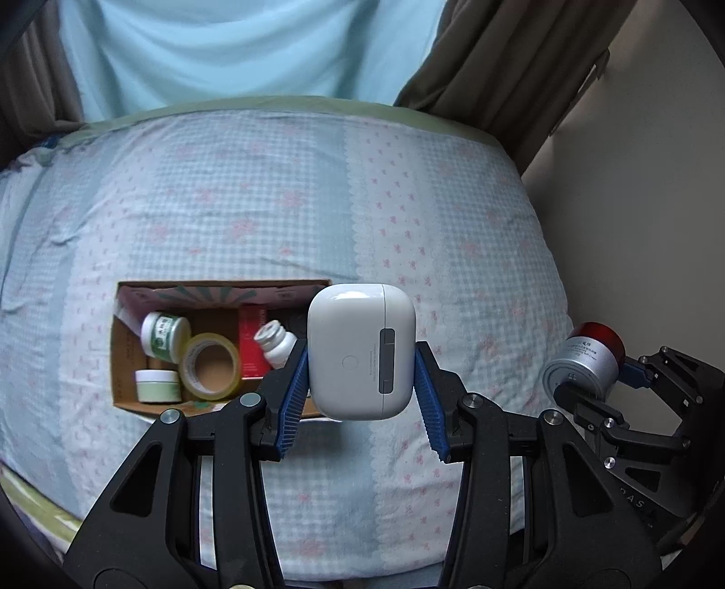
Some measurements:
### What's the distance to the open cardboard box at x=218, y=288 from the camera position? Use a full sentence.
The range from the camera to the open cardboard box at x=218, y=288 is 33.1 cm.

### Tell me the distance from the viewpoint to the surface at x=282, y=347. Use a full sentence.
The estimated depth of the surface at x=282, y=347 from the camera is 33.1 cm.

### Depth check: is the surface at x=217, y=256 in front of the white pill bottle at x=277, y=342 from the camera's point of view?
no

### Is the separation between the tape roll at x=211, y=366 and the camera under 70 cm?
yes

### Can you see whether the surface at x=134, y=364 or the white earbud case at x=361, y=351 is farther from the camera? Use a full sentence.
Comparing how far the surface at x=134, y=364 and the white earbud case at x=361, y=351 are from the camera, the farther is the surface at x=134, y=364.

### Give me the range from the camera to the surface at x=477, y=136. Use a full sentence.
From the viewpoint of this photo, the surface at x=477, y=136 is 71.9 cm away.

